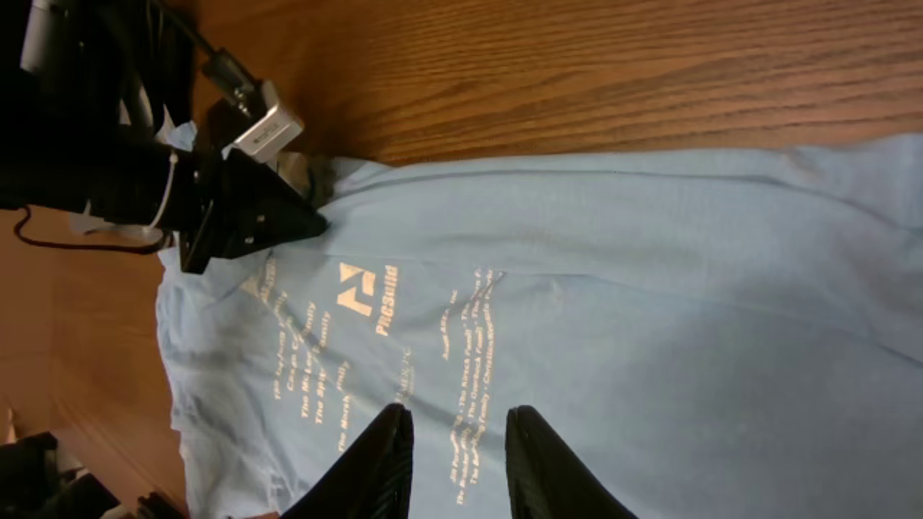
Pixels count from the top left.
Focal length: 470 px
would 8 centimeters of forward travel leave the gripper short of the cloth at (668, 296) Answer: yes
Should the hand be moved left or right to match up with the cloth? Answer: right
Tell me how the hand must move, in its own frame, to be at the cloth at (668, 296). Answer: 11.4 centimeters right; 5.3 centimeters down; 15.1 centimeters forward
